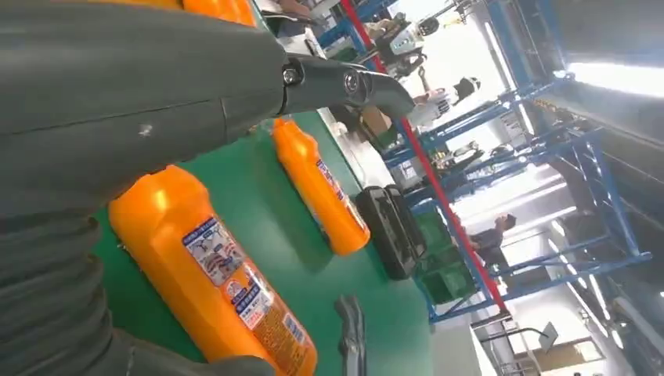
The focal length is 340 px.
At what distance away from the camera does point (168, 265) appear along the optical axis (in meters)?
0.257

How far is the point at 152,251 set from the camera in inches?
10.02

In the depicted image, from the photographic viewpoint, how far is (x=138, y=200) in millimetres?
256

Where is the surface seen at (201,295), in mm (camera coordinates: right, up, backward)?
(-107, -84, -264)

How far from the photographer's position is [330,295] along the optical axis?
1.777 ft

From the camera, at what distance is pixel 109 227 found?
272 millimetres

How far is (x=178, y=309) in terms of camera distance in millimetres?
265

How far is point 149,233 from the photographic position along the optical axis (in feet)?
0.831

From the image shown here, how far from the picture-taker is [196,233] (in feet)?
0.895

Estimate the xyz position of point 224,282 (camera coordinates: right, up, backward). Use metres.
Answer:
(-0.094, -0.077, -0.278)

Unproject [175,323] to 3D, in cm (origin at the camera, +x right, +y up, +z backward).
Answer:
(-13.9, -11.5, -28.6)

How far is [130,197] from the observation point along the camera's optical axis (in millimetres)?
256
